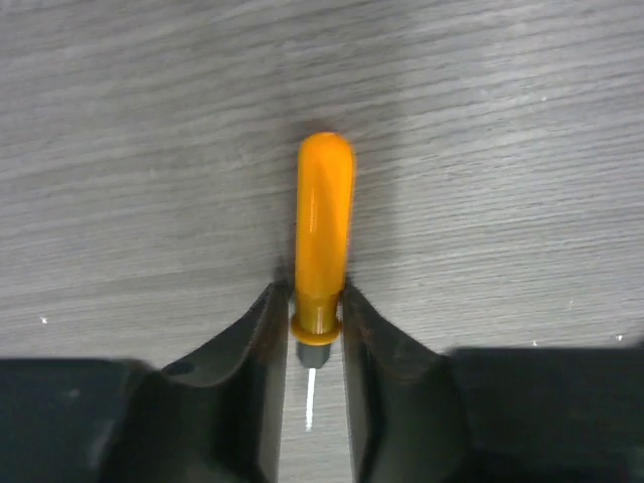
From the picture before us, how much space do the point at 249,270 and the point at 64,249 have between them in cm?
6.7

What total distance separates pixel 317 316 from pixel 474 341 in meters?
0.073

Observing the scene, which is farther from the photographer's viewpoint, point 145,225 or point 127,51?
point 145,225

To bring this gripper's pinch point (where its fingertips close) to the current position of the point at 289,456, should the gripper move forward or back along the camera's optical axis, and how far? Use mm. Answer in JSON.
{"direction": "forward", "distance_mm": 63}

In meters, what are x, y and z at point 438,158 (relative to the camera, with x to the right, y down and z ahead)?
(0.036, -0.027, 0.123)

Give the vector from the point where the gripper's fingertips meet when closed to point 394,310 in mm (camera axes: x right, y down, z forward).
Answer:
(32, 8, 7)

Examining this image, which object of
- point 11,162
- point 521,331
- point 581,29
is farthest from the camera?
point 521,331

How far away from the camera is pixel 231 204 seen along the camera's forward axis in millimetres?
132

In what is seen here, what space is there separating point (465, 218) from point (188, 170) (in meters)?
0.093

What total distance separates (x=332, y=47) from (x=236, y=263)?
7.9 centimetres

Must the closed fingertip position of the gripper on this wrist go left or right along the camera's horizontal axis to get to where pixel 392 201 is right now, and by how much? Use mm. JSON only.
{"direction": "right", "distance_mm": 27}

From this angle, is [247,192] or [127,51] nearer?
[127,51]

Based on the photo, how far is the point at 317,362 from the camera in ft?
0.495

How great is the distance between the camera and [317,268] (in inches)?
5.01

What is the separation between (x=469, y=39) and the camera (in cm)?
10.5

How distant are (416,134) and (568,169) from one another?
2.01 inches

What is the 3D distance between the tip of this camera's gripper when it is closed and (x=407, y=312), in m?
0.038

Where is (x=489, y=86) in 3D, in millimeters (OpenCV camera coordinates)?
(47, -45, 112)

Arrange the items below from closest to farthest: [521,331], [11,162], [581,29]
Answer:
[581,29]
[11,162]
[521,331]

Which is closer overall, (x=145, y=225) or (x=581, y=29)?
(x=581, y=29)

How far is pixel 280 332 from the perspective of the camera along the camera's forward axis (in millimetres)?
116

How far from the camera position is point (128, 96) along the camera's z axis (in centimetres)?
11.4

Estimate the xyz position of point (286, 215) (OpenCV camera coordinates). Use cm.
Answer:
(-1.2, -0.9, 13.4)

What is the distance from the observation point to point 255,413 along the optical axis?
2.81 inches

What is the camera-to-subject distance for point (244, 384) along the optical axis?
0.062m

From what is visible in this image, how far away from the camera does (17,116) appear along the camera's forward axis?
11.7 centimetres

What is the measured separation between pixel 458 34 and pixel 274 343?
9.5 centimetres
